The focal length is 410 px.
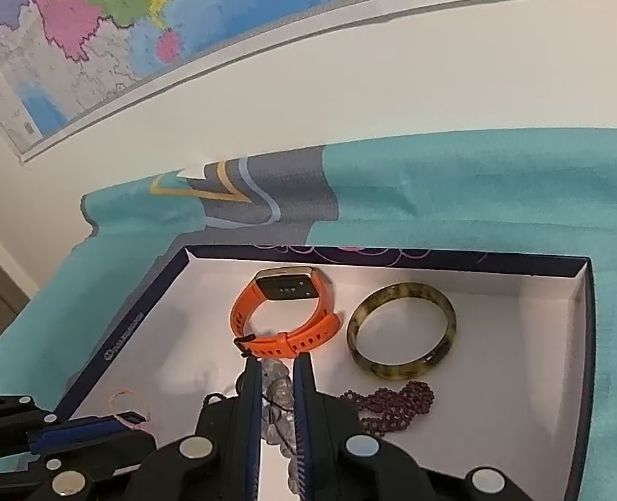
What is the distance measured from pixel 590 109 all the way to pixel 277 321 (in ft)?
0.861

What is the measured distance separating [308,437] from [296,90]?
293 millimetres

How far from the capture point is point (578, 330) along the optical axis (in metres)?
0.173

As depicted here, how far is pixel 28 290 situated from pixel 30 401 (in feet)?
4.545

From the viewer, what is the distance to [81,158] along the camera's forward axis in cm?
52.9

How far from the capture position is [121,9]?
315mm

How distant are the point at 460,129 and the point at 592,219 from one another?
117 mm

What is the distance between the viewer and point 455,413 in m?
0.174

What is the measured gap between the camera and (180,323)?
0.297 m

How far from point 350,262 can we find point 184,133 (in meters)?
0.257

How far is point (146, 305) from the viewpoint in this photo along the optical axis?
30.3 cm

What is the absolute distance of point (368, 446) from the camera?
7.6 cm

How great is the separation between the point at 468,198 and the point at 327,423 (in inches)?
9.50

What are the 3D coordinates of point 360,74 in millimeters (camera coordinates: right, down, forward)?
(40, -132, 285)

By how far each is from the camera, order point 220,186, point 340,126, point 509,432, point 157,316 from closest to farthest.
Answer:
point 509,432 < point 157,316 < point 340,126 < point 220,186

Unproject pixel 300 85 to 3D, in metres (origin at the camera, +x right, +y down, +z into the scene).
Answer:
(-0.005, -0.135, 0.315)

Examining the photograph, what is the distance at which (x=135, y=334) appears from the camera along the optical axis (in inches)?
11.41

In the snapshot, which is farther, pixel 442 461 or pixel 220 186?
pixel 220 186

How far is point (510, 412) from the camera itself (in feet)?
0.534

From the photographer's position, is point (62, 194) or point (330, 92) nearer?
point (330, 92)

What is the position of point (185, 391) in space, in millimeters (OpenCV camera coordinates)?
(-80, 92, 247)

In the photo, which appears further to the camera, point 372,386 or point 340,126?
point 340,126

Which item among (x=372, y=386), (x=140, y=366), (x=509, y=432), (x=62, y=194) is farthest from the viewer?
(x=62, y=194)
